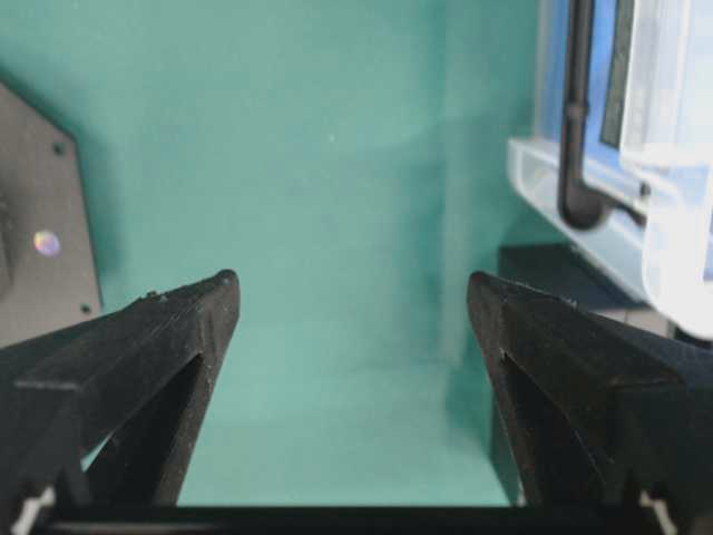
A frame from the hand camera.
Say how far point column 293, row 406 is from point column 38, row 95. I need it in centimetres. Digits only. 21.4
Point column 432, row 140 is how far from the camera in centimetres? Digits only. 36.9
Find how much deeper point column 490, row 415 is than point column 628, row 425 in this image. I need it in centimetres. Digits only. 34.3
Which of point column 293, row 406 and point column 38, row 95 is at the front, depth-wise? point column 38, row 95
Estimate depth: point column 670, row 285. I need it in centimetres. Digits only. 23.5
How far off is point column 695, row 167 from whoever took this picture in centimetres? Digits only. 21.7
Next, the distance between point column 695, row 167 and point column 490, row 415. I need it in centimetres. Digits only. 24.9
